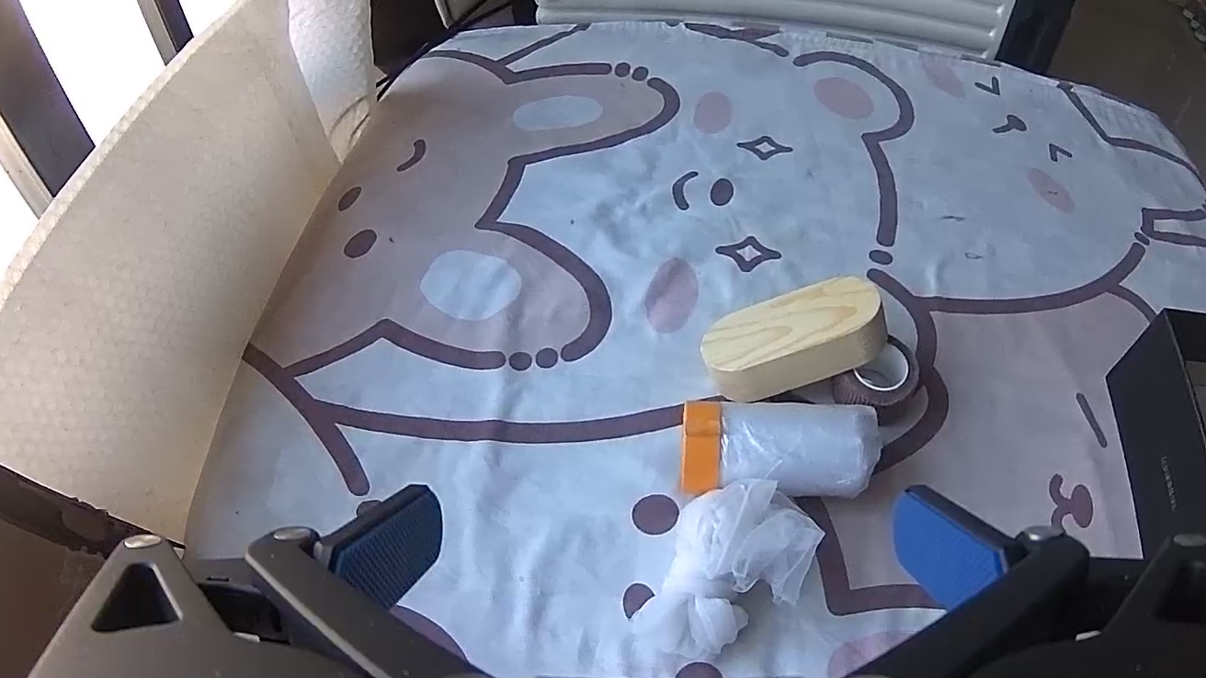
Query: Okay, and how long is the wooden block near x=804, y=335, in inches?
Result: I'd guess 3.5 in.
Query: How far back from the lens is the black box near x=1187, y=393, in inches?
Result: Roughly 10.6 in from the viewpoint.
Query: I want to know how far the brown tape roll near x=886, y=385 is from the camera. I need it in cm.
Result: I'd say 32.3 cm.
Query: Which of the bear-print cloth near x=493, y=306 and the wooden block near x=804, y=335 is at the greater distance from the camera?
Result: The bear-print cloth lies farther out.
